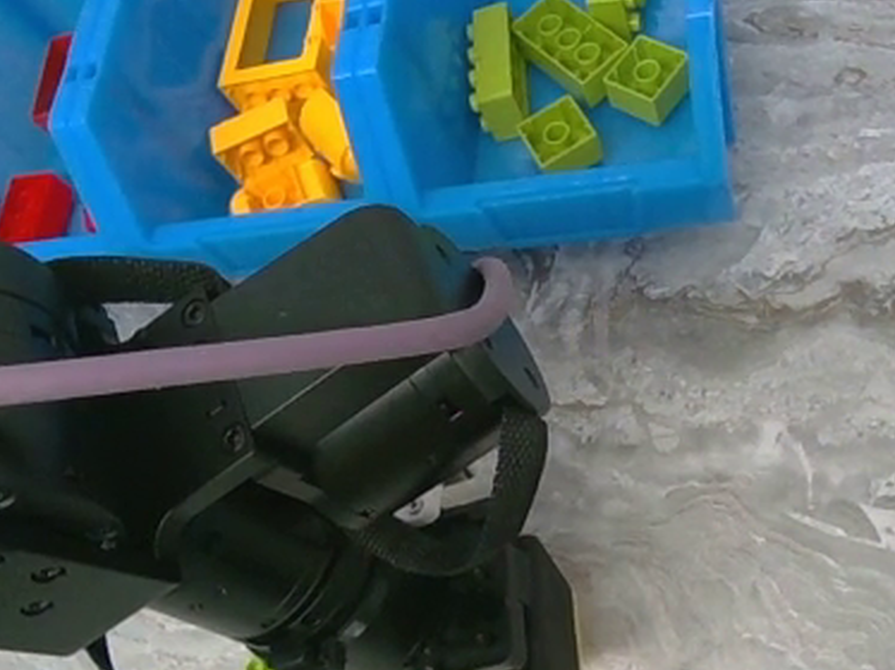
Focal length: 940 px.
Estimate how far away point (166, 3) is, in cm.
49.6
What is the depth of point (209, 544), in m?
0.228
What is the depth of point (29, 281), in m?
0.196
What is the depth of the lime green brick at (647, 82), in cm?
46.4
